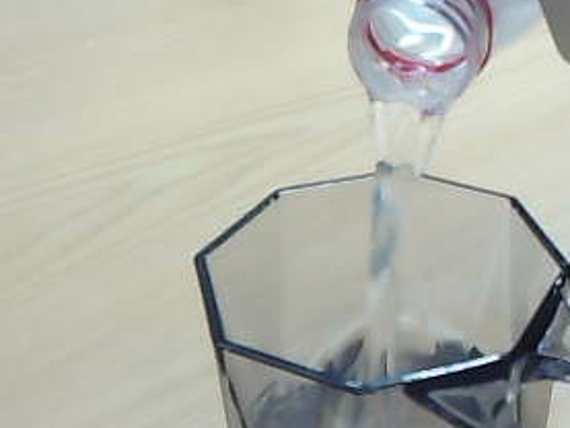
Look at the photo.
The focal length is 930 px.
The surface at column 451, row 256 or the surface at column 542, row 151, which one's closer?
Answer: surface at column 451, row 256
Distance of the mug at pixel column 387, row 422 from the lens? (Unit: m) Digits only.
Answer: 0.176
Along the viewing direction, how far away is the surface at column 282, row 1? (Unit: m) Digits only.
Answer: 0.649
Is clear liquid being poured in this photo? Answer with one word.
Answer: Yes
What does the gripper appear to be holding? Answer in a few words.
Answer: a clear bottle
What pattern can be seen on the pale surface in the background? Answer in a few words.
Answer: wood grain
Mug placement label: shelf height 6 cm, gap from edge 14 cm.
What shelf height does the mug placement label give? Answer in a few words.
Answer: 6 cm
